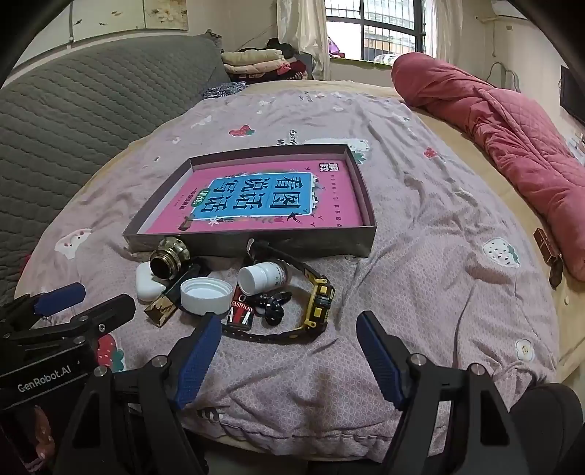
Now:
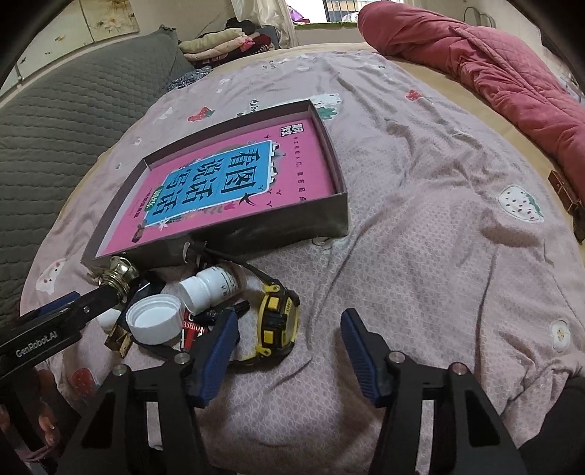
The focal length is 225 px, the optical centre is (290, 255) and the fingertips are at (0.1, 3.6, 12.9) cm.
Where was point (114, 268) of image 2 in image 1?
[170, 246]
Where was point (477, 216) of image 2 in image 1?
[463, 257]
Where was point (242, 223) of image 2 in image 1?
[291, 234]
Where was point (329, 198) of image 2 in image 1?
[361, 228]
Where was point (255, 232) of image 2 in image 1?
[301, 243]
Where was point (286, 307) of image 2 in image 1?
[331, 295]
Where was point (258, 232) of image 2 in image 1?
[304, 244]
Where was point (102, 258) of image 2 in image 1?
[145, 236]
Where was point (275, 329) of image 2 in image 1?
[323, 307]
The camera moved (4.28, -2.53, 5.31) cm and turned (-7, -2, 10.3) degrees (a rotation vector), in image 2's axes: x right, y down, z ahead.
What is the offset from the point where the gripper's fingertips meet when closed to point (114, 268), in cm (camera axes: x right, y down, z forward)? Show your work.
Same point in image 1: (170, 246)
Lens distortion: too large to triangulate
Depth: about 16.1 cm
Right of the camera: about -16.2 cm
Down from the camera: about 1.2 cm
From the fingertips = (right, down, depth) - fingertips = (-16.2, 1.2, 16.1) - (0.1, 3.6, 12.9) = (-16.3, -2.4, 3.2) cm
Would closing now pinch that exact spot? no
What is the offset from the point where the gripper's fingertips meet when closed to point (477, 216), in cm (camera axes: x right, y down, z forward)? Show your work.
Same point in image 1: (463, 257)
Lens distortion: too large to triangulate
Depth: about 14.0 cm
Right of the camera: about 15.9 cm
Down from the camera: about -3.4 cm
From the fingertips = (right, down, depth) - fingertips = (15.9, -3.4, 14.0) - (0.1, 3.6, 12.9) = (15.8, -7.0, 1.1) cm
Would closing now pinch that exact spot? no
